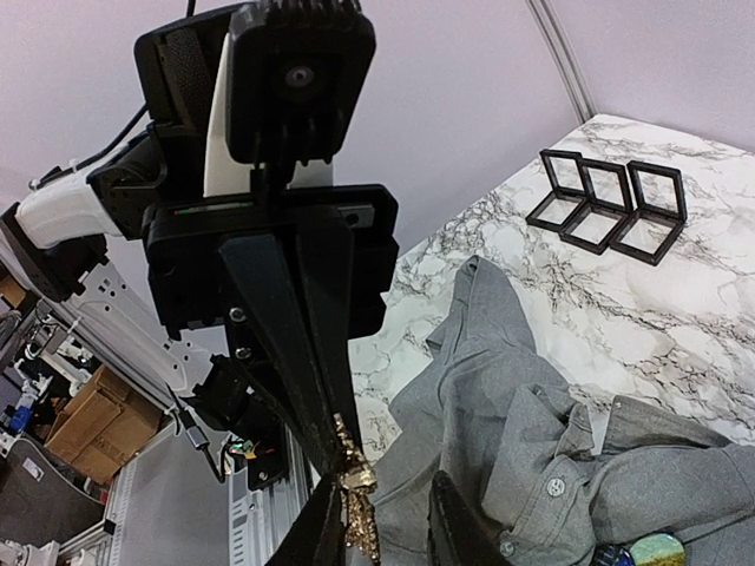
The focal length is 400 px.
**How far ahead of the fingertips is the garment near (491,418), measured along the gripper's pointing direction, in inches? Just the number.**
7.5

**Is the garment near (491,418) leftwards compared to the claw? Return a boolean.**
False

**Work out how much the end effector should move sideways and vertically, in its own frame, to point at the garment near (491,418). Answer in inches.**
right by 3.9, then down by 6.4

